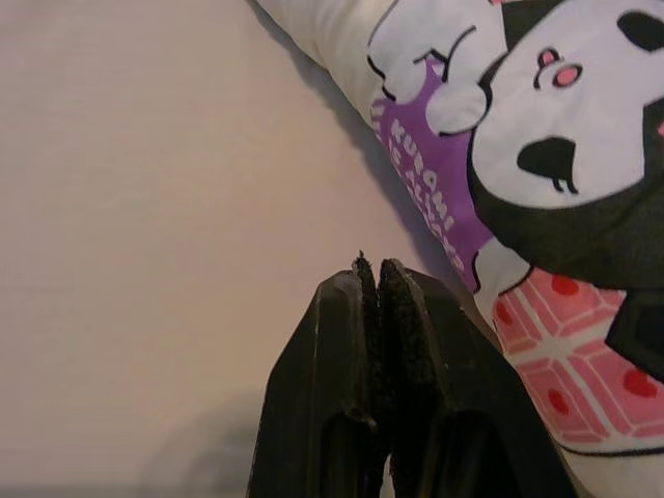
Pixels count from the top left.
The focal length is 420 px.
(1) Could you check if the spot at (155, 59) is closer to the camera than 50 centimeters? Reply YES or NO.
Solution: YES
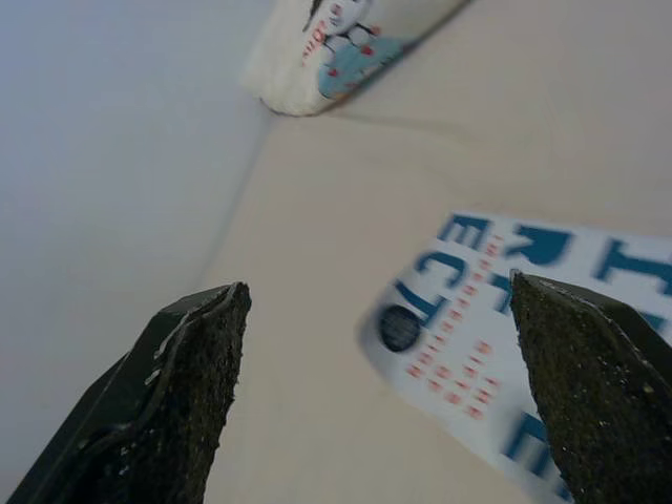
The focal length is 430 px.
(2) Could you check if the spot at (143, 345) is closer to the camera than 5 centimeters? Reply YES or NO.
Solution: NO
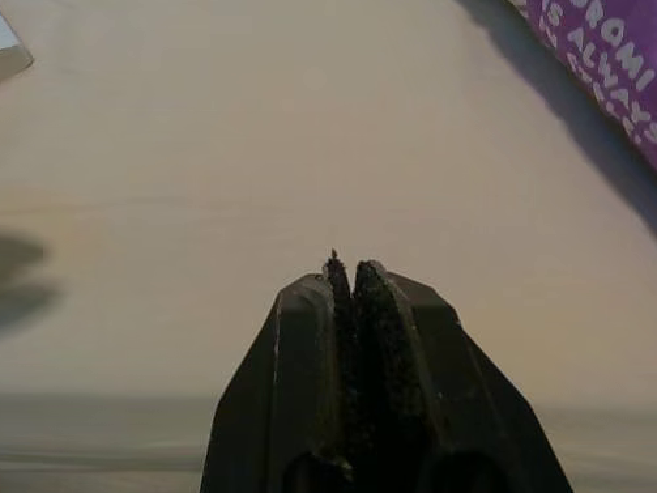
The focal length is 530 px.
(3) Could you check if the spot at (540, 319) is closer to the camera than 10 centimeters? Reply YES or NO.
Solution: NO
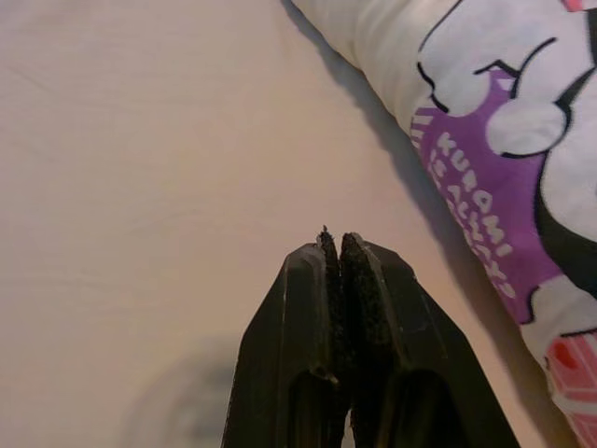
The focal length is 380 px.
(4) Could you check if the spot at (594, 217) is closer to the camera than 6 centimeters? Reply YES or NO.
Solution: NO
